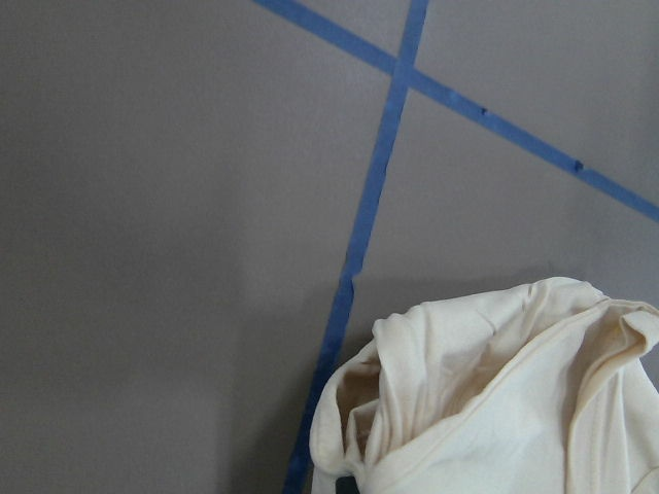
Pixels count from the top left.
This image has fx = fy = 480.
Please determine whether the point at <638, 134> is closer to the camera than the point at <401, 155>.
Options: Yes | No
No
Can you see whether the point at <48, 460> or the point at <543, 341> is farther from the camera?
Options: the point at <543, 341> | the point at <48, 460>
the point at <543, 341>
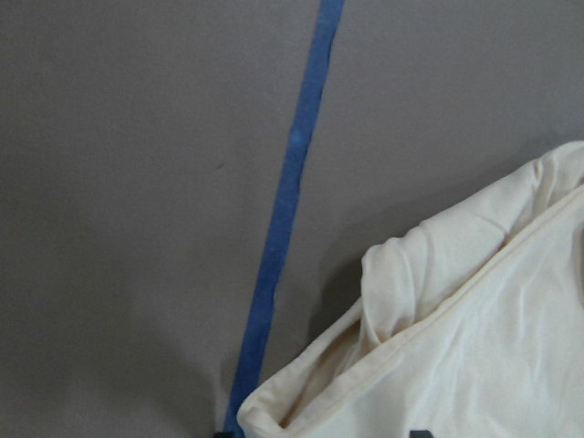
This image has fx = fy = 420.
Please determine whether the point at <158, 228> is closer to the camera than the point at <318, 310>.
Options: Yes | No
Yes
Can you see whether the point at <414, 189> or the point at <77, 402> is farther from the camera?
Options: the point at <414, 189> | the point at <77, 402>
the point at <414, 189>
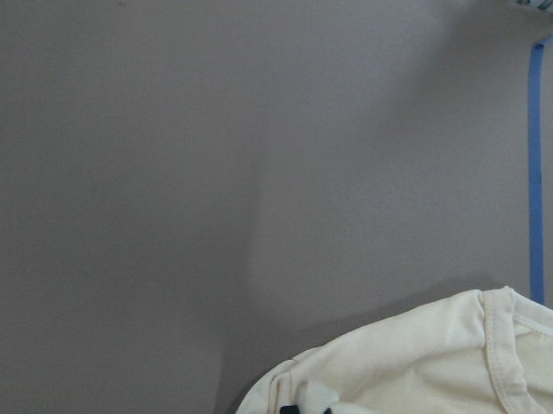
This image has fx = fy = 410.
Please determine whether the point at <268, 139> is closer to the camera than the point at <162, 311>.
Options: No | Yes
No
